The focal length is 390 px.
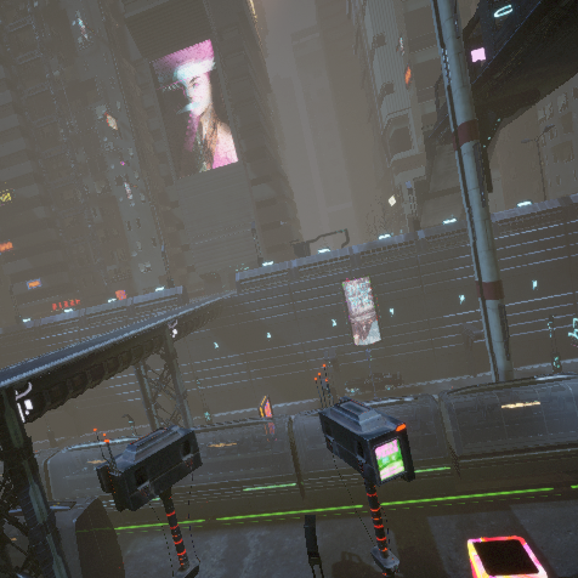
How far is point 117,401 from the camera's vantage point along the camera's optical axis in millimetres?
41656

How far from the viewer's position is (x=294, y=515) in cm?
2253

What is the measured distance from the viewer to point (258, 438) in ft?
77.5

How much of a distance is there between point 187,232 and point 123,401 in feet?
73.3

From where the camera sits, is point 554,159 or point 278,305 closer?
point 278,305

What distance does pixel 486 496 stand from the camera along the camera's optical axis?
2134cm

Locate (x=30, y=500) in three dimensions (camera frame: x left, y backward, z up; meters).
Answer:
(9.37, -12.89, -7.70)

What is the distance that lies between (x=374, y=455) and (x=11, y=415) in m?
12.6

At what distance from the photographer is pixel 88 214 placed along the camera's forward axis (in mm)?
50977

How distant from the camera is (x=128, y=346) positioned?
20.5 metres

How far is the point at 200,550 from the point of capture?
21086mm

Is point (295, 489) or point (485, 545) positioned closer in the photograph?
point (485, 545)

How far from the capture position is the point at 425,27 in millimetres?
50911

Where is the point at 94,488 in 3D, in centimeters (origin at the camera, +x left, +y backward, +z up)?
(1259, -2329, -1293)

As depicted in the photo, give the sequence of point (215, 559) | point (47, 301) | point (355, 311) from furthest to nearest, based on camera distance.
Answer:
1. point (47, 301)
2. point (355, 311)
3. point (215, 559)

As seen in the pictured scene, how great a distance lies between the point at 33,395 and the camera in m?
14.1

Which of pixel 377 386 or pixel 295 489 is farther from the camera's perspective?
pixel 377 386

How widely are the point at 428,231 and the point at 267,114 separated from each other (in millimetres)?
42658

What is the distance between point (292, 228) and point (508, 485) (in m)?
37.9

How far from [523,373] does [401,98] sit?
3798cm

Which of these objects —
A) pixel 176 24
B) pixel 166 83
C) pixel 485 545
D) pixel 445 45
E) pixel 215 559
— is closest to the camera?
pixel 485 545

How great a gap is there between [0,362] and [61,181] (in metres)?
24.8

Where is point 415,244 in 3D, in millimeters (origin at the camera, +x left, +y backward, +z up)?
(-11474, -37020, 3870)
